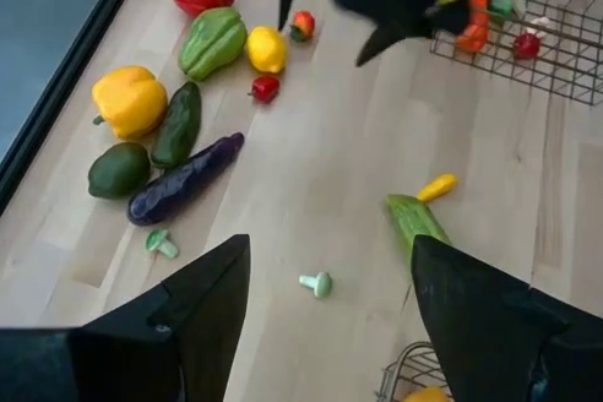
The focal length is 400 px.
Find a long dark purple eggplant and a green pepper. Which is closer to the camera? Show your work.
Long dark purple eggplant: at (169, 193), depth ≈ 44.2 cm
Green pepper: at (212, 47), depth ≈ 50.2 cm
Compare the depths: 44.2 < 50.2
Closer to the camera: long dark purple eggplant
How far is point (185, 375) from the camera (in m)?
0.063
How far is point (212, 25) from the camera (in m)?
0.500
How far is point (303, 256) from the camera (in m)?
0.464
